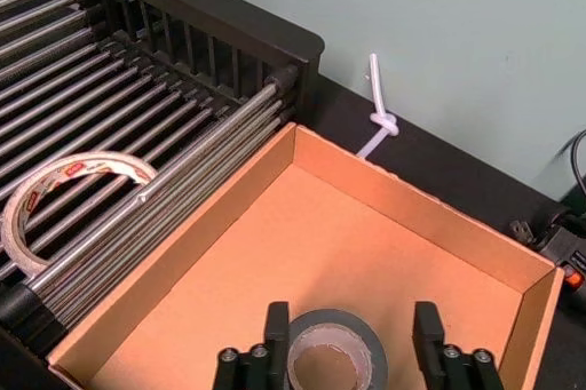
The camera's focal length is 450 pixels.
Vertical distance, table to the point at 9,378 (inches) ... 2.1
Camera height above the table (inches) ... 10.2
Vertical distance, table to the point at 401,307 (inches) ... 0.0
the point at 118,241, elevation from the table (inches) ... 2.5
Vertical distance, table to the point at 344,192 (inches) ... 0.0
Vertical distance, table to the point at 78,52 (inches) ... 0.6
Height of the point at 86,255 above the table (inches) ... 2.9
